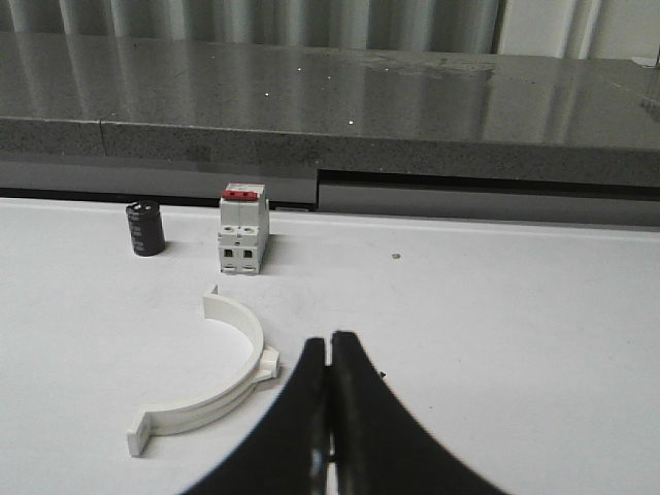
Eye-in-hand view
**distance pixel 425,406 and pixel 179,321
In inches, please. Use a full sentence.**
The real-world distance between pixel 425,406 and pixel 179,321 is approximately 8.0 inches.

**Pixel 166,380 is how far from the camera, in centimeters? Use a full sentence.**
Relative to the camera, pixel 166,380 sits at a depth of 35.6 centimeters.

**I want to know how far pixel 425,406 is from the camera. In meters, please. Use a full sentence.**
The distance from the camera to pixel 425,406 is 0.341 meters.

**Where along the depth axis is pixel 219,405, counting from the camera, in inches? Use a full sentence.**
From the lens, pixel 219,405 is about 12.7 inches away.

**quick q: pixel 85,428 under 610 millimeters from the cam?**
Yes

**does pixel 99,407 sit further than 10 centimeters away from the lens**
Yes

